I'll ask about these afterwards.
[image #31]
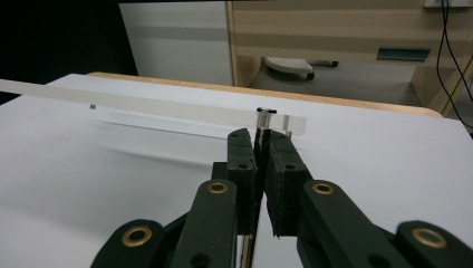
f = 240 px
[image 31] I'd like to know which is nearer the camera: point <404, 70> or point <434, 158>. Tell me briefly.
Looks like point <434, 158>.
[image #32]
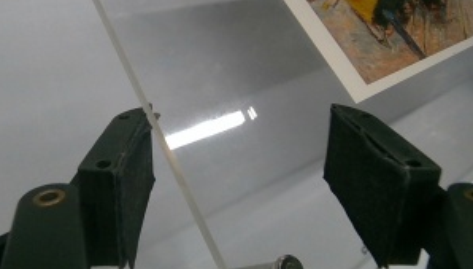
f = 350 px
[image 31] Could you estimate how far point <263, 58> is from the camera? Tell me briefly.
Depth: 2.036 m.
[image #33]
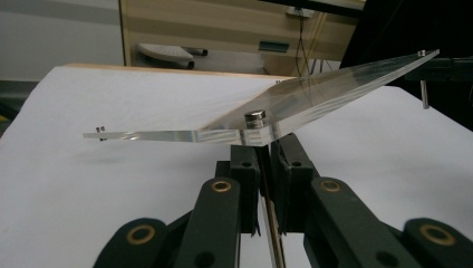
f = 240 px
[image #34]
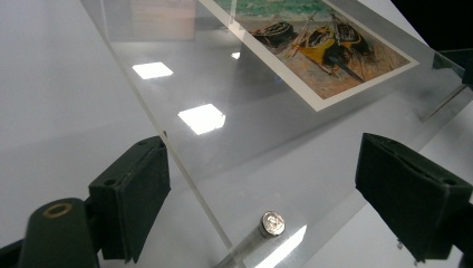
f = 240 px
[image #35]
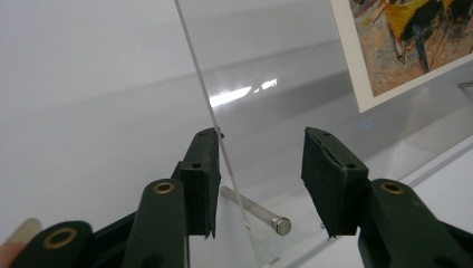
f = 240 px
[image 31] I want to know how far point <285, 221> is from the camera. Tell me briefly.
It's about 0.075 m away.
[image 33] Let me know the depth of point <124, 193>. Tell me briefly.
It's 0.237 m away.
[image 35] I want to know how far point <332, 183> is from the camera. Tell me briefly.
Point <332, 183> sits about 0.080 m away.
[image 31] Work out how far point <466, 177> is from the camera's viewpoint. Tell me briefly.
0.259 m, roughly.
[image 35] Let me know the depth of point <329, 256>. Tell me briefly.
About 0.154 m from the camera.
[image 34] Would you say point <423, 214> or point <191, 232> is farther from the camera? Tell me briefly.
Point <191, 232> is the more distant one.
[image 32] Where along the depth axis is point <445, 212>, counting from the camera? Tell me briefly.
About 0.069 m from the camera.
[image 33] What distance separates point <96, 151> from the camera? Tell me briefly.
0.273 m or so.
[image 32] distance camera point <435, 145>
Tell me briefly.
Estimated at 0.251 m.
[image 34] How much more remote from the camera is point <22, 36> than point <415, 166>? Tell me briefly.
I'd say 0.067 m.
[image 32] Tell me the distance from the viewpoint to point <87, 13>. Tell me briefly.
Close to 0.189 m.
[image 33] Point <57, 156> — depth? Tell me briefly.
Point <57, 156> sits about 0.257 m away.
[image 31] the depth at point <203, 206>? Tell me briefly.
Approximately 0.061 m.
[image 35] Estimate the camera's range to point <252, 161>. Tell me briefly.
Roughly 0.184 m.
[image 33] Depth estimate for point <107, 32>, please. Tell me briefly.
Depth: 1.199 m.
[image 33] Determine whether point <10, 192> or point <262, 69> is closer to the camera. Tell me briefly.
Point <10, 192> is the nearer one.
